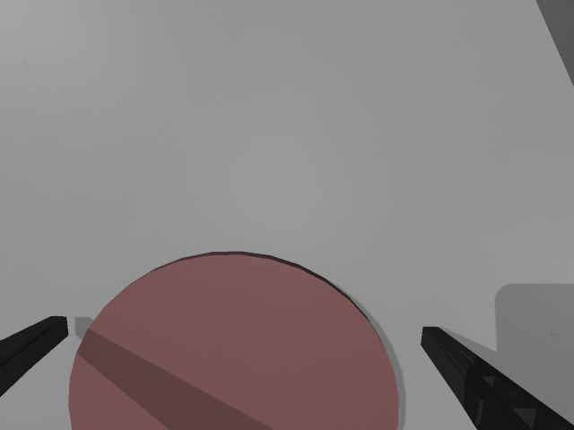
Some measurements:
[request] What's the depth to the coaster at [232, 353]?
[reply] 10.0 centimeters
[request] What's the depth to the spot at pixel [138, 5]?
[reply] 8.9 centimeters
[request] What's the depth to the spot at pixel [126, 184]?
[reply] 9.6 centimeters
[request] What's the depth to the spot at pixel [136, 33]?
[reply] 9.0 centimeters
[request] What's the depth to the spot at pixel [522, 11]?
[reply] 8.8 centimeters
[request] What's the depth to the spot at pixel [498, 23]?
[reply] 8.8 centimeters
